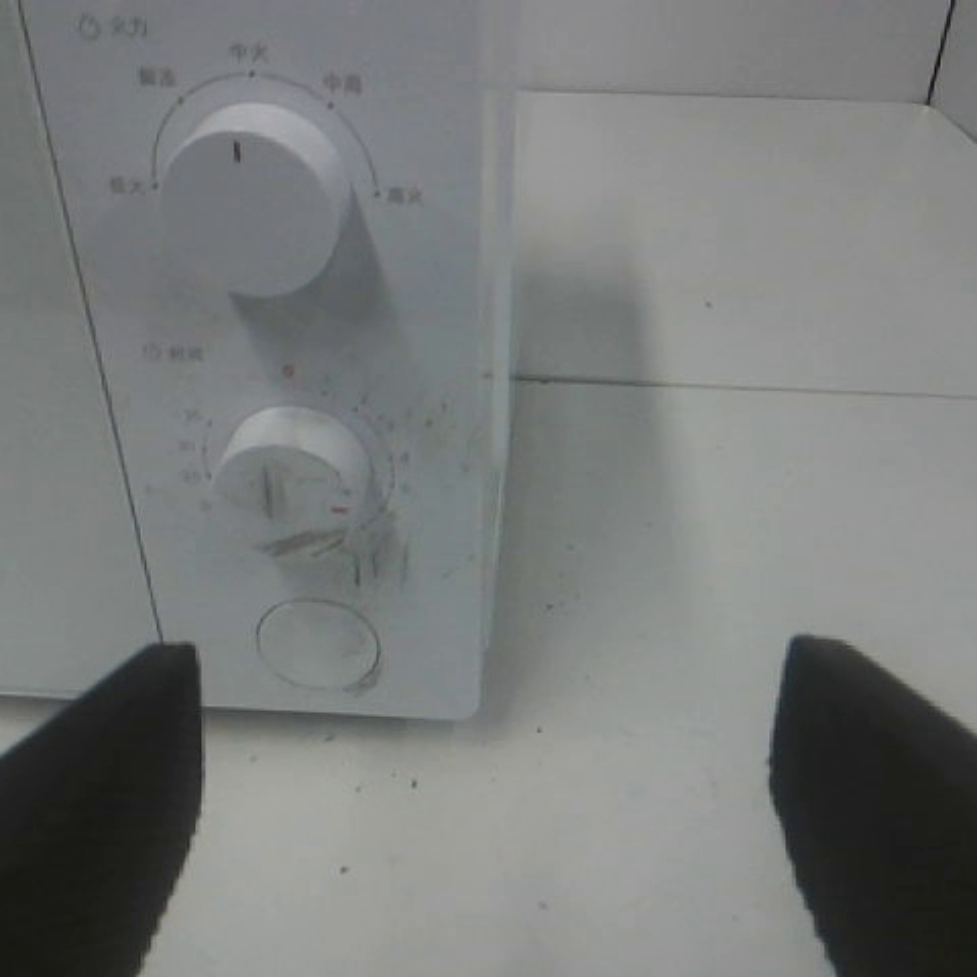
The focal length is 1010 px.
1. Suppose a robot must pull the knob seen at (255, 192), not push it, so it lines up with the image centre. Which side of the knob should the gripper hold, right or left?
Right.
2. To reach the microwave seen at (174, 255) from the image centre, should the gripper move away from or towards the image's left edge?
Towards.
3. Is nudging the knob to the left in the camera frame the way to close the gap between it and the gripper?
No.
